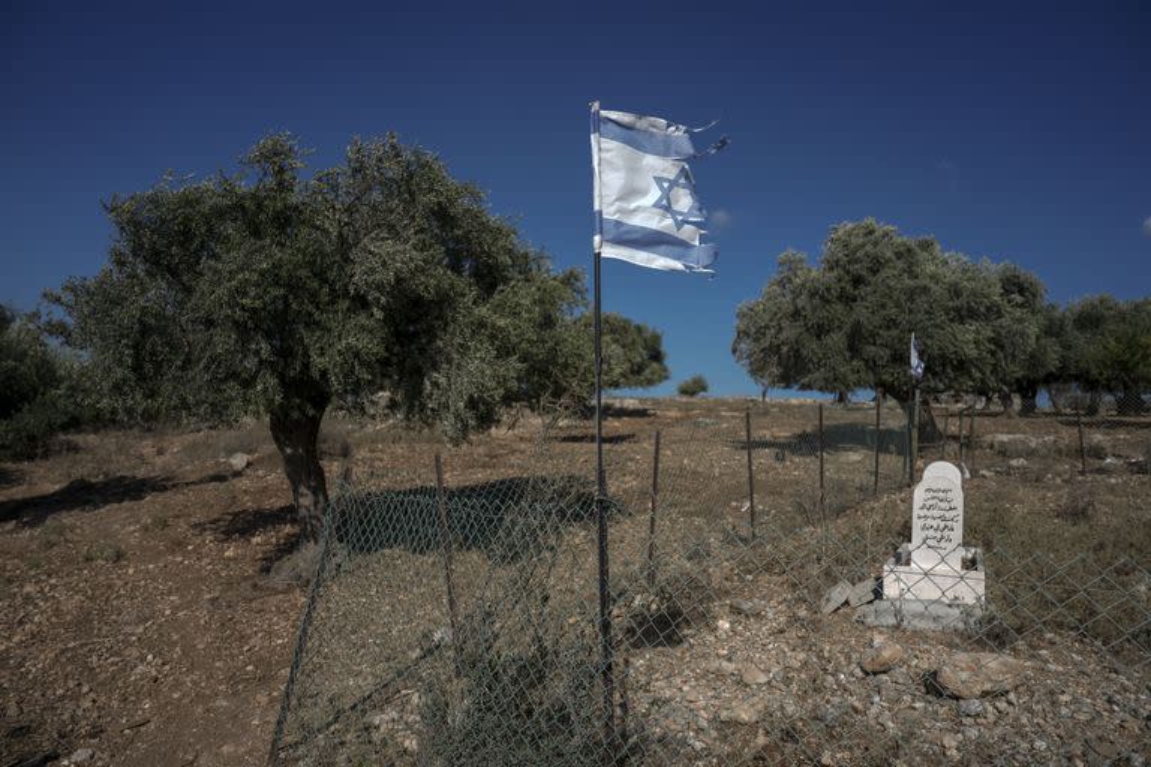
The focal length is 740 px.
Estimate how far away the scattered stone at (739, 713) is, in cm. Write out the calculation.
Edges: (720, 714), (759, 714)
Actual size ≈ 26.5 cm
Size in pixels = 759 - 720 = 39 px
Distance from the camera = focal length * actual size / size in pixels = 740 * 26.5 / 39 = 502.8 cm
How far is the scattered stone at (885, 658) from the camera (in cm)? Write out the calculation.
Edges: (860, 667), (903, 649)
Actual size ≈ 35.0 cm
Size in pixels = sqrt((903 - 860)^2 + (667 - 649)^2) = 47 px
Distance from the camera = focal length * actual size / size in pixels = 740 * 35.0 / 47 = 551.1 cm
